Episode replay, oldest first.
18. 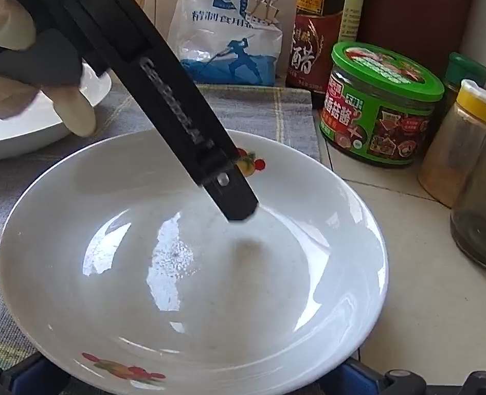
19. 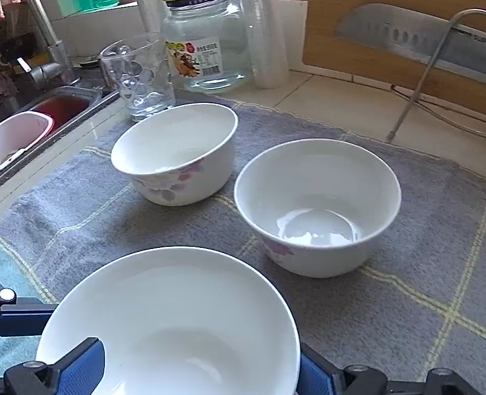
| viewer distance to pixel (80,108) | 0.566 m. |
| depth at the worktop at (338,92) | 0.461 m. |
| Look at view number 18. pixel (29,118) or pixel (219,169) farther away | Pixel (29,118). |
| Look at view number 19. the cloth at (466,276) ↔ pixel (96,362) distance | 0.245 m. |
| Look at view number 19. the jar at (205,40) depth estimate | 0.448 m. |
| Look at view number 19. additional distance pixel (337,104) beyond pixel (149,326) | 0.279 m. |
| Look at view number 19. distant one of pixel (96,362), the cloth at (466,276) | The cloth at (466,276). |
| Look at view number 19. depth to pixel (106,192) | 0.365 m. |
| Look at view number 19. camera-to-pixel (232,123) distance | 0.321 m. |
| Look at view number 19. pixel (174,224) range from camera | 0.307 m. |
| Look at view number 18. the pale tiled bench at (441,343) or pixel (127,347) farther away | The pale tiled bench at (441,343). |
